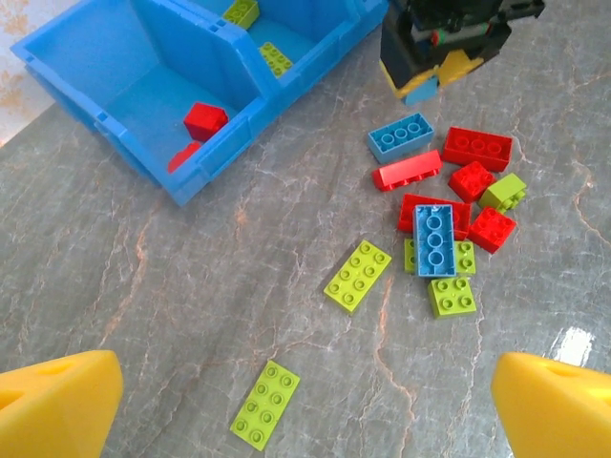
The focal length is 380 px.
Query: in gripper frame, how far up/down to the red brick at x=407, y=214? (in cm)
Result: 7.4 centimetres down
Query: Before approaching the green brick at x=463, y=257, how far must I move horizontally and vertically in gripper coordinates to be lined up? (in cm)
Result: 14.7 centimetres to the right, 10.3 centimetres down
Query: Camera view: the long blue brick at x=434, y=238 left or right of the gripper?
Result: right
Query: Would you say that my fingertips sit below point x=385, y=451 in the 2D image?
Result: no
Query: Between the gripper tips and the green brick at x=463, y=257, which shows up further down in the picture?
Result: the gripper tips
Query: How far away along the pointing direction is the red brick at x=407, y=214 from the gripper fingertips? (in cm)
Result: 26.8 centimetres
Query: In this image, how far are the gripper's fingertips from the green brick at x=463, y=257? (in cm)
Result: 29.7 centimetres
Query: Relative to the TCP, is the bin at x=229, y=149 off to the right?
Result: no
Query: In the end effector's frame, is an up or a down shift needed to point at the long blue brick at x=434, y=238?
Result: down
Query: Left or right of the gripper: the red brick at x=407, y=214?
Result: right
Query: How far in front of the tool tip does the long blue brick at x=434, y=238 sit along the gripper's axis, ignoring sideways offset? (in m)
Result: 0.233 metres
